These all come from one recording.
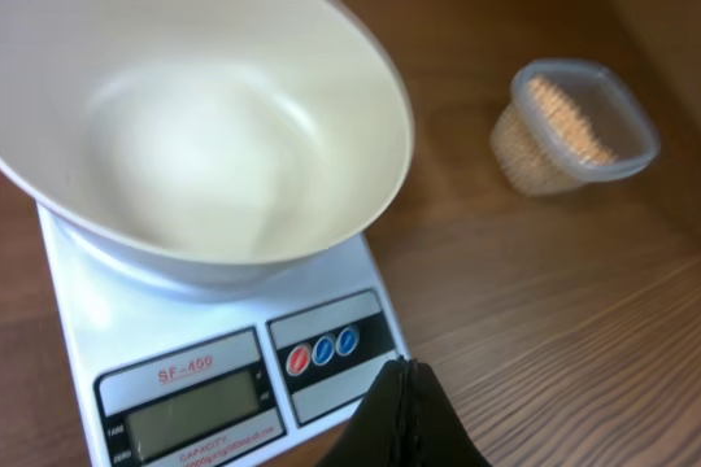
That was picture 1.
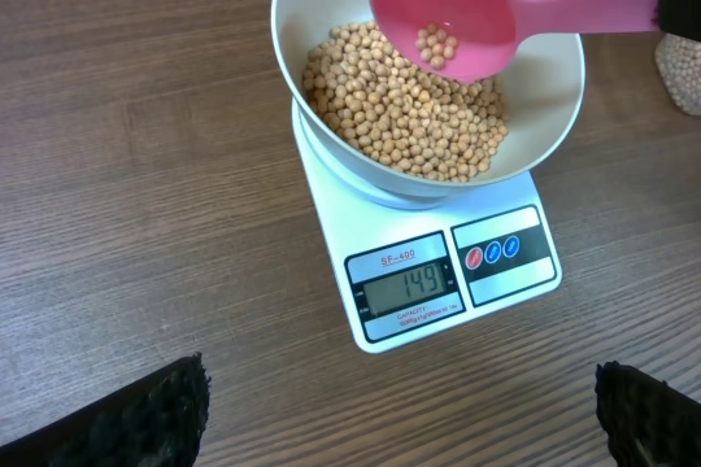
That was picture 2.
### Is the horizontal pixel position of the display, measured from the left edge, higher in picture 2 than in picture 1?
Yes.

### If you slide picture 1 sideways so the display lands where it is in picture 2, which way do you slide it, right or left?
Right.

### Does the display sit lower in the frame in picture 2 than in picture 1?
No.

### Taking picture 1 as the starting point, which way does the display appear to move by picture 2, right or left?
Right.

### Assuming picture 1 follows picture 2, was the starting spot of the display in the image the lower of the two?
No.

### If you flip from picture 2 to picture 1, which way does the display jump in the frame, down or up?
Down.

